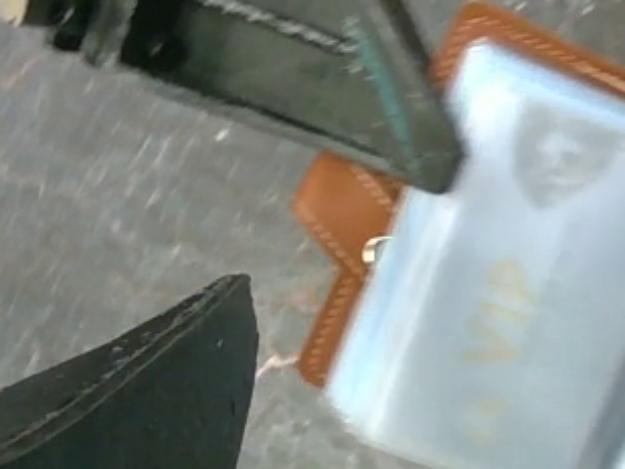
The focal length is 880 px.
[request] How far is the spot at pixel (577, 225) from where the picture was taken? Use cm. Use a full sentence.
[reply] Measured from the camera, the spot at pixel (577, 225) is 18.8 centimetres away.
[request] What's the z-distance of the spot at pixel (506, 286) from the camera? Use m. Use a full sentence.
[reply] In this image, the depth of the spot at pixel (506, 286) is roughly 0.194 metres.
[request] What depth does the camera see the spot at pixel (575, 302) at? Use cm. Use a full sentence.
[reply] Looking through the camera, the spot at pixel (575, 302) is about 19.0 centimetres away.
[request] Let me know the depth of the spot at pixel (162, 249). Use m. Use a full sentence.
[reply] The range from the camera to the spot at pixel (162, 249) is 0.412 metres.
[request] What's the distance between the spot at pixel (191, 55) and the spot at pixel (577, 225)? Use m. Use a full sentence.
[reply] A straight line from the spot at pixel (191, 55) to the spot at pixel (577, 225) would be 0.098 metres long.
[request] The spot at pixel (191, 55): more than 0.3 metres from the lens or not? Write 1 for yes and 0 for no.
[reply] 0
